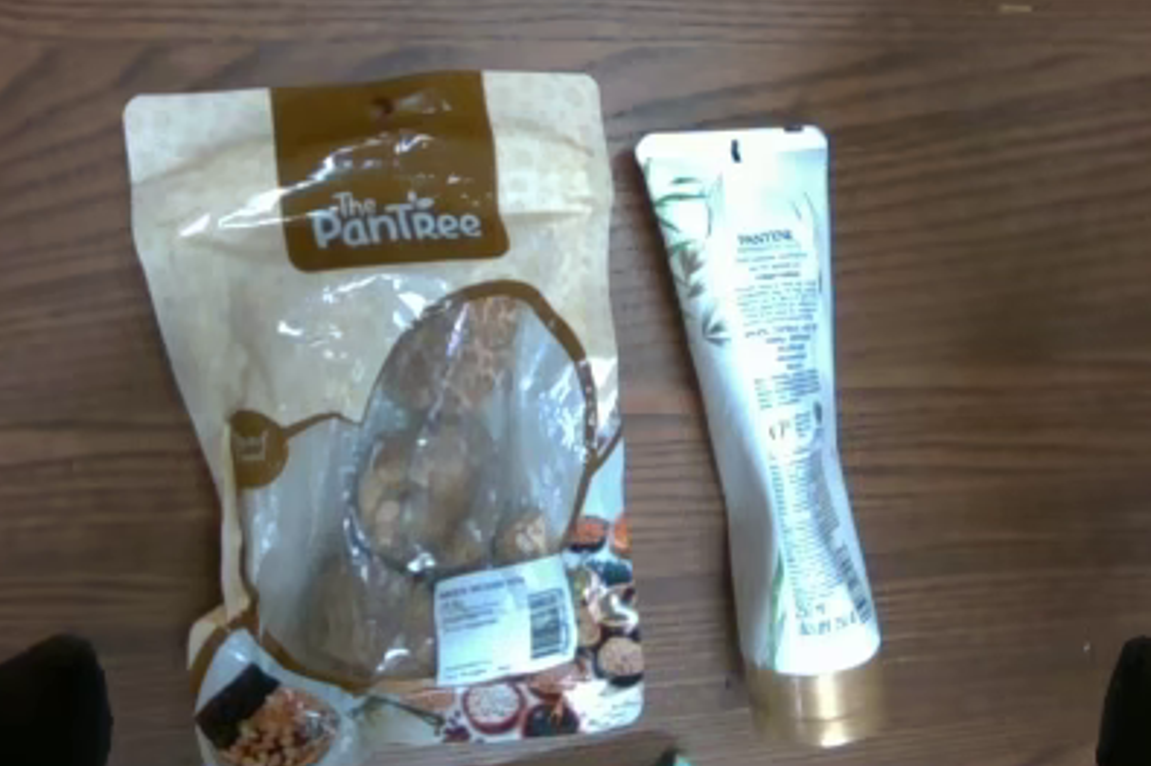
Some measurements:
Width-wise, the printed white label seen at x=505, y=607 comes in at 1.8 in.
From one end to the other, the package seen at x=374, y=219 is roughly 8.5 in.
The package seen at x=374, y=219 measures 5.2 in across.
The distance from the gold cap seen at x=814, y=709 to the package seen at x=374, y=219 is 8.4 in.
